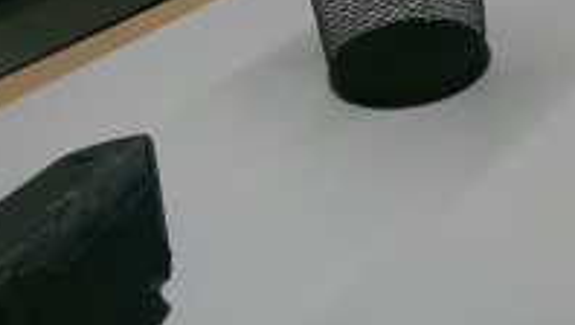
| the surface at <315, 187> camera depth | 263mm |
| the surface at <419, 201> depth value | 237mm |
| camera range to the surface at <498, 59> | 309mm |
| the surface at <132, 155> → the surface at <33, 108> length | 324mm |
